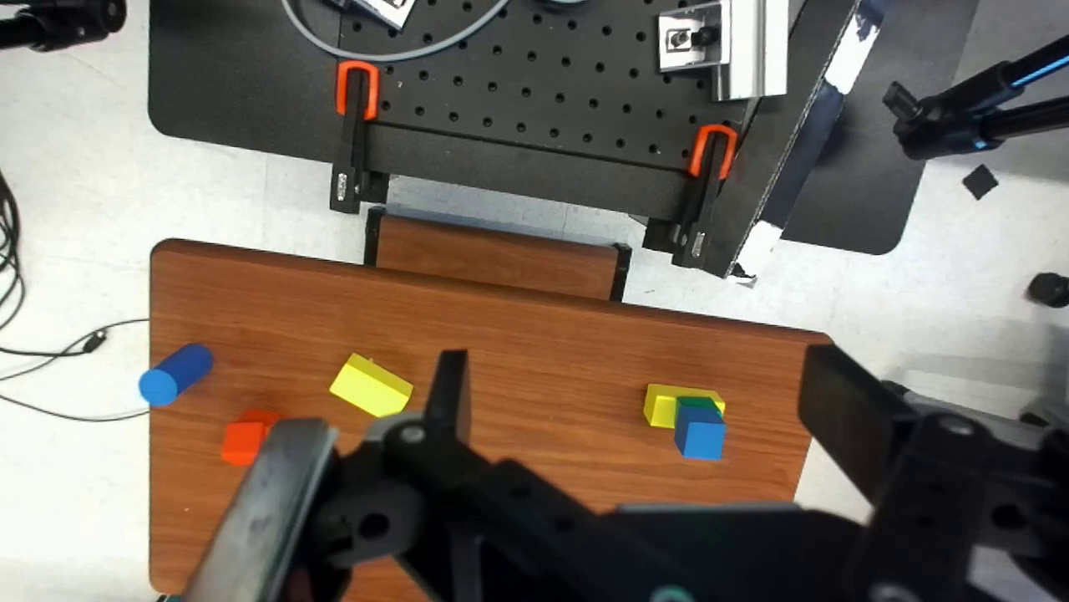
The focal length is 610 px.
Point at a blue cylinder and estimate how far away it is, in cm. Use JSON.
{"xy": [177, 374], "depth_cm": 48.3}
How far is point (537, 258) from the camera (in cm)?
116.3
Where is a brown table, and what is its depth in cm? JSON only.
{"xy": [552, 368], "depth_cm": 53.5}
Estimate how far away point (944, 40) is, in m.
0.47
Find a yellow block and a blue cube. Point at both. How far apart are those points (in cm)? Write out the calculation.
Yellow block: pixel (372, 385), depth ~ 48.8 cm
Blue cube: pixel (701, 439), depth ~ 45.7 cm
Difference across the image ~ 25.6 cm
Depth difference = 48.8 - 45.7 = 3.1 cm
Total distance = sqrt(difference across the image**2 + depth difference**2) = sqrt(25.6**2 + 3.1**2) = 25.8 cm
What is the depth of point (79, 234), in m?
1.26
